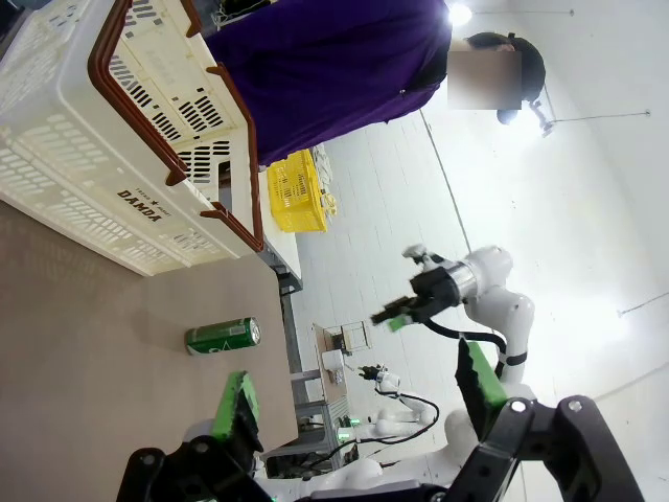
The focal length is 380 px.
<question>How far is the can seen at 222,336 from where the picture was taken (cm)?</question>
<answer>Looks like 62.8 centimeters.</answer>
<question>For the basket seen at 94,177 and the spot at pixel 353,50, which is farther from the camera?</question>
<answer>I'd go with the spot at pixel 353,50.</answer>
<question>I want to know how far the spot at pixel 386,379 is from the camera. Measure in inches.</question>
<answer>That's 108.1 inches.</answer>
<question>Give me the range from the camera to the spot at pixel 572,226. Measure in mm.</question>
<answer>It's about 3890 millimeters away.</answer>
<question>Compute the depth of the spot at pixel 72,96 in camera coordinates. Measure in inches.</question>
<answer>Around 8.2 inches.</answer>
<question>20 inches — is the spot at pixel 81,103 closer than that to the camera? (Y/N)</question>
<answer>Y</answer>
